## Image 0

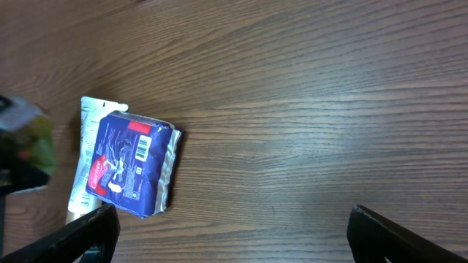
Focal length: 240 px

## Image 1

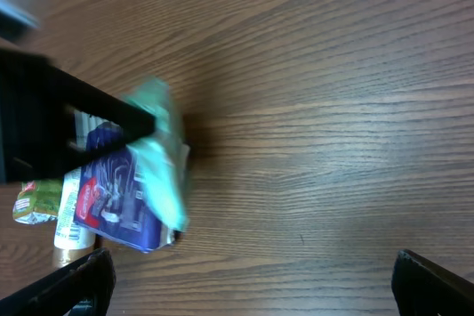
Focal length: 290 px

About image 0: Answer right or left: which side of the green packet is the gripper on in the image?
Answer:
right
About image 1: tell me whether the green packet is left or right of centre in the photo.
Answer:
left
